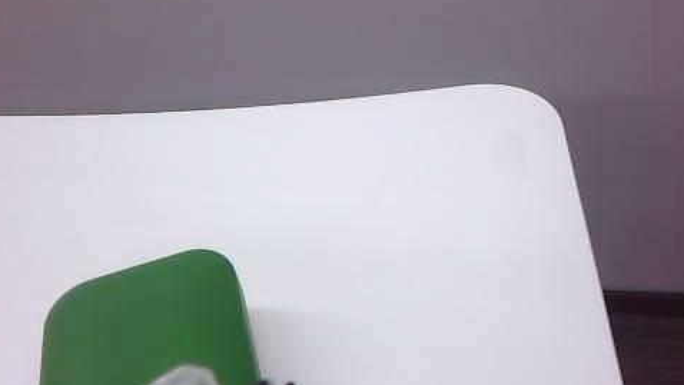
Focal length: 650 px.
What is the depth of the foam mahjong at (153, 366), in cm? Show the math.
Actual span ≈ 8.6 cm
Opposite edges: (42, 366), (256, 366)
Span in pixels = 256 - 42 = 214 px
Distance from the camera = focal length × actual span / span in pixels = 650 × 8.6 / 214 = 26.1 cm
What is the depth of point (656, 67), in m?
0.784
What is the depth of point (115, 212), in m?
0.422
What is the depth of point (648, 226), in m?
0.962
